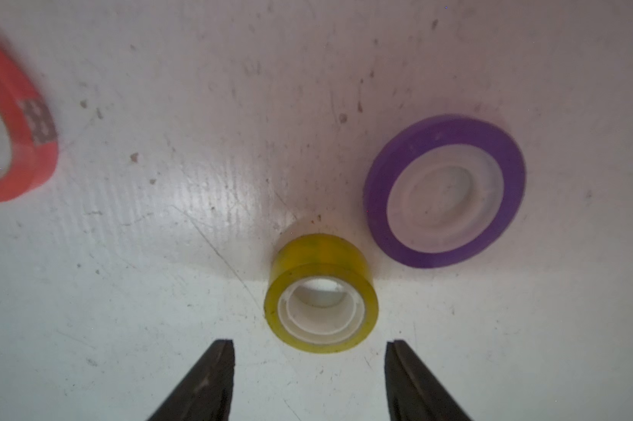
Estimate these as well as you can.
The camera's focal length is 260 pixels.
Quick one: is the yellow tape roll at (x=320, y=304) under 6 centimeters wide?

yes

Which one is closer up, the yellow tape roll at (x=320, y=304) or the purple roll at (x=445, y=182)?

It looks like the purple roll is nearer.

Can you estimate how far the purple roll at (x=445, y=182) is from the yellow tape roll at (x=320, y=304)?

approx 8 centimeters

